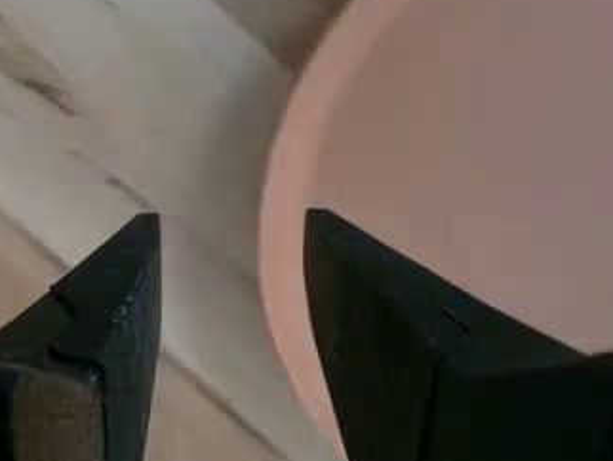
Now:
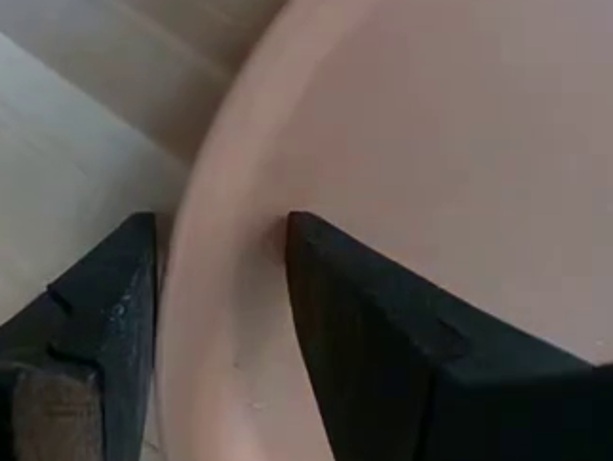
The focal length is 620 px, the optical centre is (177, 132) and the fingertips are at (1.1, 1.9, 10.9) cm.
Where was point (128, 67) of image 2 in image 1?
[259, 2]
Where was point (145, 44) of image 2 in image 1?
out of view
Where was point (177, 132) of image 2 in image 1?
[288, 54]
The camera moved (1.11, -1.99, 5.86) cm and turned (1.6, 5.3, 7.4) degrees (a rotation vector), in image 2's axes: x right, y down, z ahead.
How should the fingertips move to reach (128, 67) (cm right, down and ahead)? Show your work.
Match in image 1: (259, 2)
Lens distortion: small
Corrected for the turn = (259, 2) rotated by (-1.6, -5.3, -7.4) degrees = (185, 15)
Disparity in x = 185 − 128 = 57 px
Pixels from centre = 185 − 177 = 8 px
Depth = (focal length × move right − pixels from centre × move ahead) / disparity = (620 × 1.11 − 8 × 5.86) / 57 = (688.2 − 46.88) / 57 = 641.32 / 57 = 11.3 cm
Right of the camera = (x − centre x) × depth / focal length = (128 − 177) × 11.3 / 620 = -0.9 cm
Down from the camera = (y − centre y) × depth / focal length = (67 − 132) × 11.3 / 620 = -1.2 cm
From the fingertips = (right, down, depth) − fingertips = (-0.9, -1.2, 11.3) − (1.1, 1.9, 10.9) = (-2.0, -3.1, 0.4) cm
Between the fingers? no
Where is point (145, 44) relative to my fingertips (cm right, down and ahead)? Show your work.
Match in image 1: out of view, so can't triangulate
Estimated depth ≈ 10.7 cm
Right of the camera = (x − centre x) × depth / focal length = (145 − 177) × 10.7 / 620 = -0.6 cm
Down from the camera = (y − centre y) × depth / focal length = (44 − 132) × 10.7 / 620 = -1.5 cm
From the fingertips = (right, down, depth) − fingertips = (-0.6, -1.5, 10.7) − (1.1, 1.9, 10.9) = (-1.7, -3.4, -0.2) cm
Between the fingers? no
